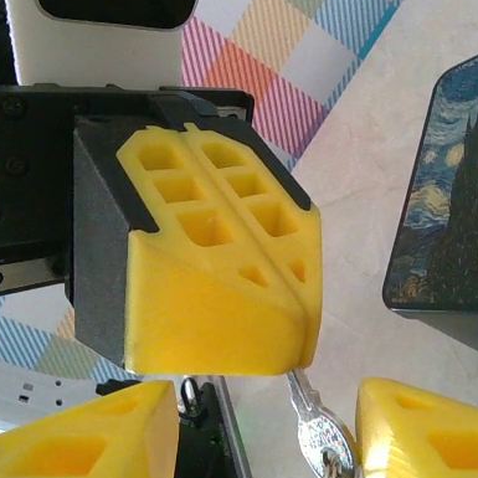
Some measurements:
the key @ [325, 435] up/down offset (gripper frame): Down: 8mm.
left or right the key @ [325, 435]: Right.
